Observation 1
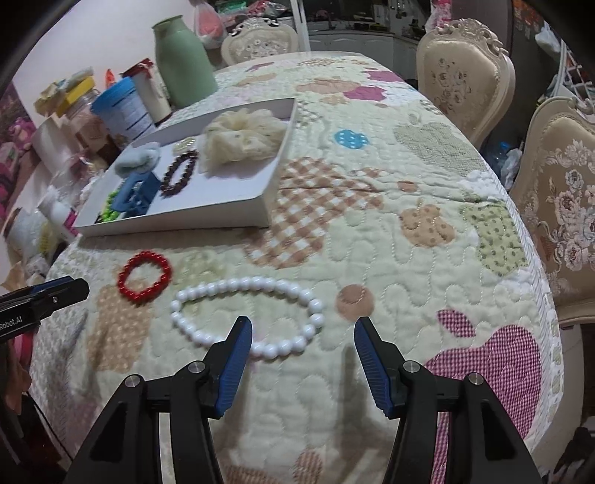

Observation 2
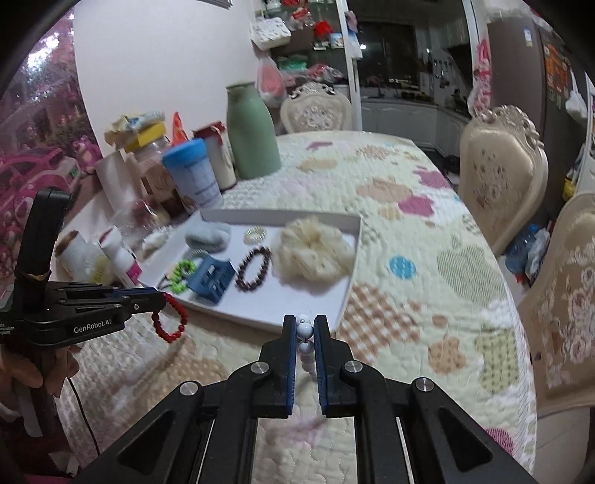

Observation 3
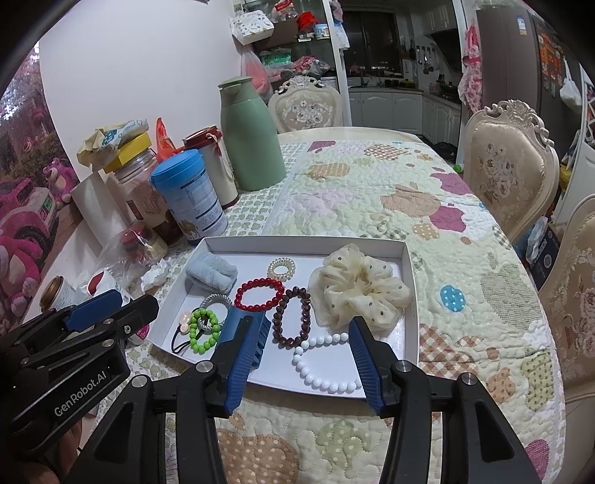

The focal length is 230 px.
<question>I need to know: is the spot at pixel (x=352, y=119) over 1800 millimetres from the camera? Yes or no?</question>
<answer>Yes</answer>
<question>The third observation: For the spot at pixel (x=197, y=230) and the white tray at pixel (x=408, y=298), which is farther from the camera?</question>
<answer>The spot at pixel (x=197, y=230)</answer>
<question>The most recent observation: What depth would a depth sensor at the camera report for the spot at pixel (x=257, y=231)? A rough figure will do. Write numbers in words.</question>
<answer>Four hundred twenty-three millimetres</answer>
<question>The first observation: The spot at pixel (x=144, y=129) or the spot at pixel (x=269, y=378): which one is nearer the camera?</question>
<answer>The spot at pixel (x=269, y=378)</answer>
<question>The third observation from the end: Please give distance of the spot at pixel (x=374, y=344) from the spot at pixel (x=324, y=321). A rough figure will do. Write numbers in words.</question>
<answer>Fifty-seven millimetres</answer>
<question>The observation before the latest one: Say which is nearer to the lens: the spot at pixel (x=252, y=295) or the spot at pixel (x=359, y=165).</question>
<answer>The spot at pixel (x=252, y=295)</answer>
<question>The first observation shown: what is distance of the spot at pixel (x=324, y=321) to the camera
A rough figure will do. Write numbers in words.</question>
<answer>One hundred forty-five millimetres</answer>
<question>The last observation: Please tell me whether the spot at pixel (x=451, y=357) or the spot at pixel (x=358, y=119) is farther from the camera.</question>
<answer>The spot at pixel (x=358, y=119)</answer>
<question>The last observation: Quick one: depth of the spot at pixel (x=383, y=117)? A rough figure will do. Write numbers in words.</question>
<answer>Two thousand six hundred millimetres</answer>
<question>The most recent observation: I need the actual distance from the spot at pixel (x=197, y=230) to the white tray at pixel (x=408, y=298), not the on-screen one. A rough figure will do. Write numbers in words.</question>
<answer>Three hundred seventy-seven millimetres</answer>
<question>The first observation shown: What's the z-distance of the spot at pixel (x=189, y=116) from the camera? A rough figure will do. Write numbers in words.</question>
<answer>Three hundred eighty millimetres</answer>
